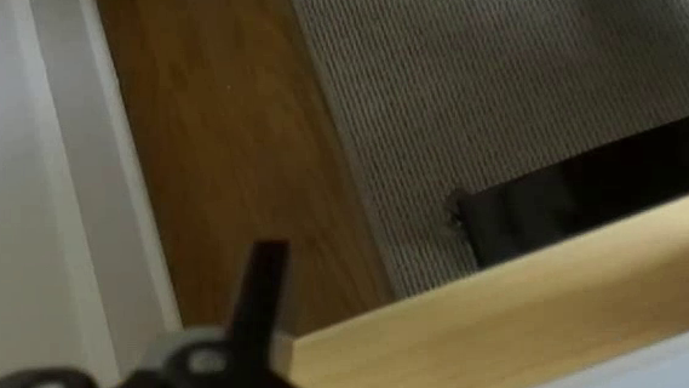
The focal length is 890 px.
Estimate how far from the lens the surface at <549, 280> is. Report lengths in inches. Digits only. 6.4
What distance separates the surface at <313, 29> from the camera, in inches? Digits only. 39.2
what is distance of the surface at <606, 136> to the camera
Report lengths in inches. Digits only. 35.8
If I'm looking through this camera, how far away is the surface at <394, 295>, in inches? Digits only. 35.9
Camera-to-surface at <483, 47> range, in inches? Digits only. 37.4
